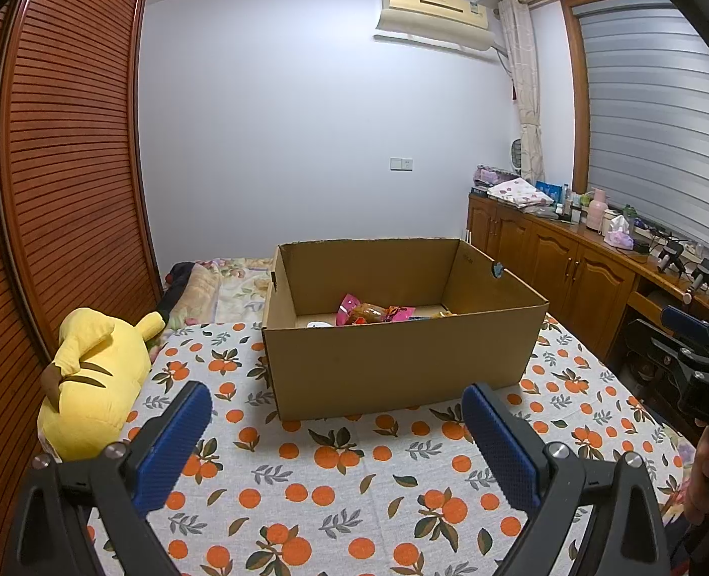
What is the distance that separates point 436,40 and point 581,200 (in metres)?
1.54

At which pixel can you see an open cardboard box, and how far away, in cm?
[401,359], 28.7 cm

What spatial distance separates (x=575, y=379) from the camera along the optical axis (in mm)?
349

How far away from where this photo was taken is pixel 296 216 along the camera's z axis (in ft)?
6.99

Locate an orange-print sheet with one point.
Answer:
(340, 489)

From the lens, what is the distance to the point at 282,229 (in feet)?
7.06

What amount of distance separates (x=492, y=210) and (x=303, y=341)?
2117 millimetres

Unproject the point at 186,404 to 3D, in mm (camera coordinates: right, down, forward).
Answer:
(-56, 39, 87)

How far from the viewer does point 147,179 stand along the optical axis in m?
1.76

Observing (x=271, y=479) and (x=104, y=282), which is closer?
(x=271, y=479)

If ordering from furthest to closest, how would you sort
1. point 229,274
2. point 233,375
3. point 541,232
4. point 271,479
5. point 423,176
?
point 423,176, point 541,232, point 229,274, point 233,375, point 271,479

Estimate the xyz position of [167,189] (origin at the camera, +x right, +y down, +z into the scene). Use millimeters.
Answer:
(-1320, -715, 1834)

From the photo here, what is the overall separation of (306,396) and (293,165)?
1.96m

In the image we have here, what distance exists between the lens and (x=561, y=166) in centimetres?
167.1

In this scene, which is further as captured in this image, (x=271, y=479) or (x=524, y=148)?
(x=524, y=148)

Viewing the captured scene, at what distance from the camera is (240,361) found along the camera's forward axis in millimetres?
394

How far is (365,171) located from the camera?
2.09 m

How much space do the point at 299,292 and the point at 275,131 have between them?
1773 millimetres

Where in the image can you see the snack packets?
(372, 312)

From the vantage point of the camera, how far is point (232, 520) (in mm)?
192
